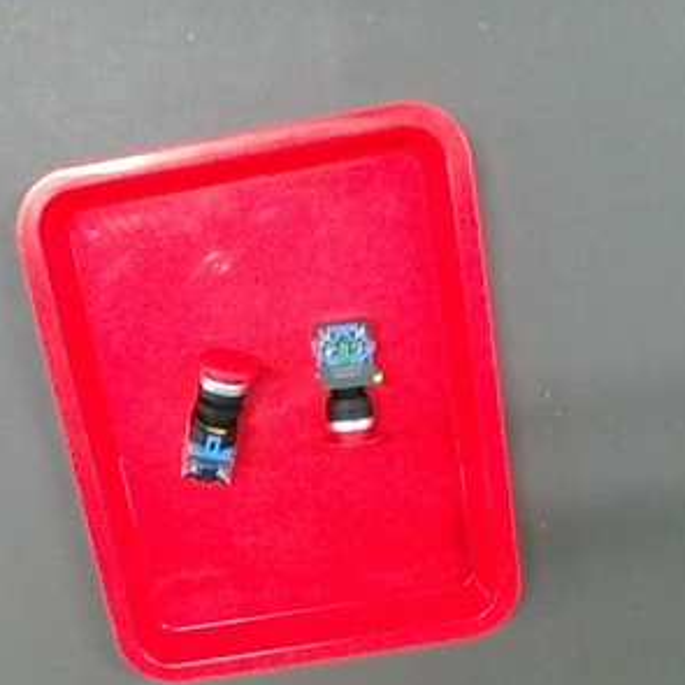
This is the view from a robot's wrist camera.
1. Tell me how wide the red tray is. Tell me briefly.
Somewhere near 26.5 cm.
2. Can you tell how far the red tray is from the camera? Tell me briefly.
It's 60.1 cm away.
